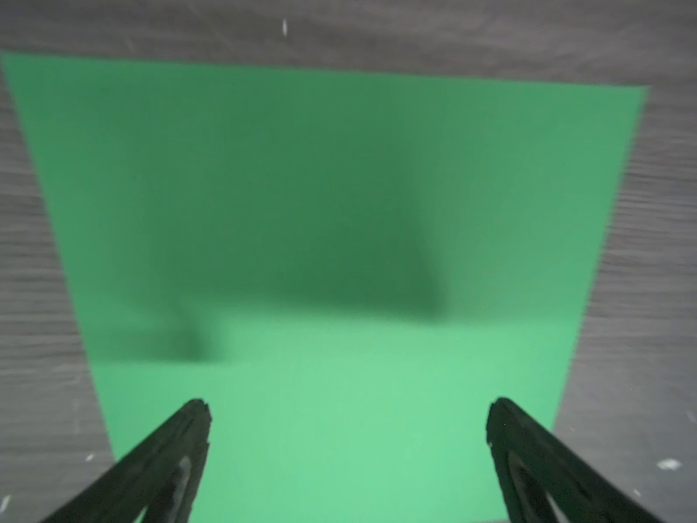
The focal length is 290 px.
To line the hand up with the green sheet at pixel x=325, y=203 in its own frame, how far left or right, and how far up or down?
0.5 centimeters left, 5.6 centimeters up.
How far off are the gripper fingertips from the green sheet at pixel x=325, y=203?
6.7 centimeters.
